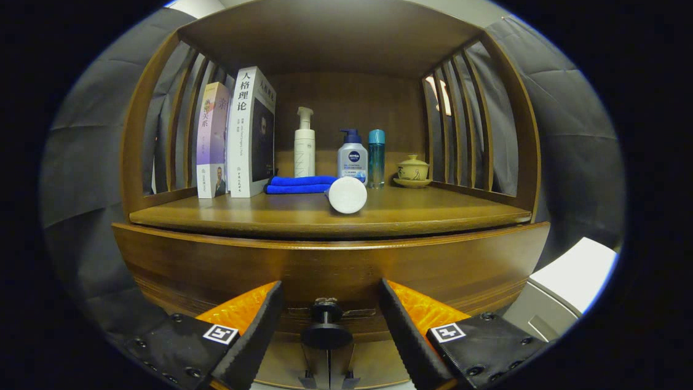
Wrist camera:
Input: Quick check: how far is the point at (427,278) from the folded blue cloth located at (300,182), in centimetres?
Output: 25.6 cm
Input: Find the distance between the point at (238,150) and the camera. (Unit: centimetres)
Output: 27.1 cm
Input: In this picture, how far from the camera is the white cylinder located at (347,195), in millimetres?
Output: 183 mm
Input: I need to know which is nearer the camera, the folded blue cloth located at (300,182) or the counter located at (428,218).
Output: The counter
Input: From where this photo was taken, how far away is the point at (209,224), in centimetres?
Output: 15.0 cm
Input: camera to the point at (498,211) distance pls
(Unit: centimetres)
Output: 20.1 cm
